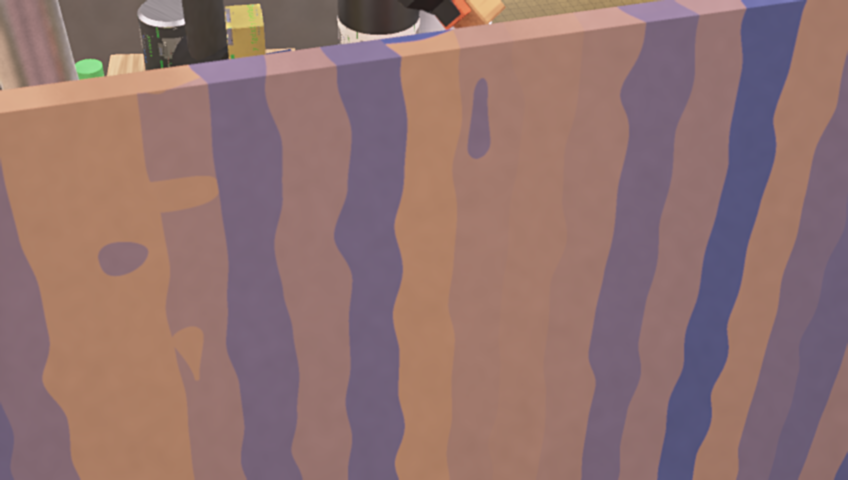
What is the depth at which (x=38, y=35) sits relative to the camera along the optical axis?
0.832 m

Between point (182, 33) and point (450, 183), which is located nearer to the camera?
point (450, 183)

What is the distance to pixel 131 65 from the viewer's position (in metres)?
1.537

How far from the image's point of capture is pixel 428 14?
4.387 ft

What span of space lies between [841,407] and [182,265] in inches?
20.82

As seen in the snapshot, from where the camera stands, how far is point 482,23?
93.1cm

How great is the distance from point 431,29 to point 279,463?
68.1 centimetres

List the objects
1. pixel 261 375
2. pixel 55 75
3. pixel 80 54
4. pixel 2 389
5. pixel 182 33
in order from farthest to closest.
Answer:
1. pixel 80 54
2. pixel 182 33
3. pixel 55 75
4. pixel 261 375
5. pixel 2 389

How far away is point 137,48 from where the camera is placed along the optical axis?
5.679 ft

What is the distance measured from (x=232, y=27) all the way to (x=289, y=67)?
2.006 ft

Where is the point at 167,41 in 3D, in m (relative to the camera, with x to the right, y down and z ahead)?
(-0.292, -0.226, 1.412)

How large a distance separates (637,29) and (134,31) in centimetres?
118.7

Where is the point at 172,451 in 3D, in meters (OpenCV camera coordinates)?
(-0.151, 0.127, 0.747)

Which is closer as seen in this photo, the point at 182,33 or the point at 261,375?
the point at 261,375

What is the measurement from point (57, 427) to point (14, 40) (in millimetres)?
276

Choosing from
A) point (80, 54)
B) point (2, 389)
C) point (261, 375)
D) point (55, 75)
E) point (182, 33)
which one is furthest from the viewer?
point (80, 54)

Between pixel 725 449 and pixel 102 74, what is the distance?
0.787 m

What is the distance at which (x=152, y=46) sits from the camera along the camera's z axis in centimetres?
142.1

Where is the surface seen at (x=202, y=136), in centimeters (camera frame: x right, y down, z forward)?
(-11.0, -5.2, 61.8)

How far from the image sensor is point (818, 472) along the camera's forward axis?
977 mm

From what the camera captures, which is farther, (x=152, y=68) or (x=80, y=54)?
(x=80, y=54)

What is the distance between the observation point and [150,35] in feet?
4.635

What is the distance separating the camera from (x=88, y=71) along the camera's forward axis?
133.2 centimetres
